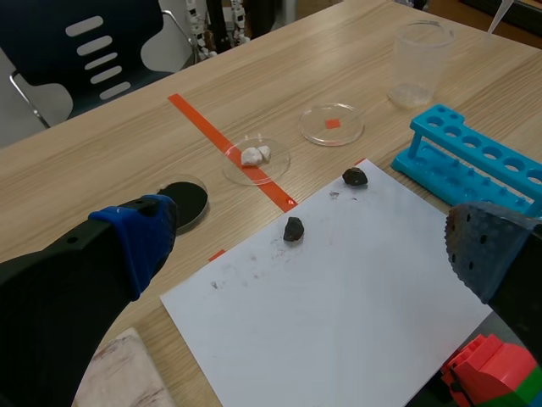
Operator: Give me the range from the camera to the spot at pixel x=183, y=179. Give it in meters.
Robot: 0.432
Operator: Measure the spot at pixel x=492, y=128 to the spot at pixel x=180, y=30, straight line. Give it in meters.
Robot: 1.692
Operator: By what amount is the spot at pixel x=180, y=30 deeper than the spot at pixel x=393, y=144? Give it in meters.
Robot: 1.266
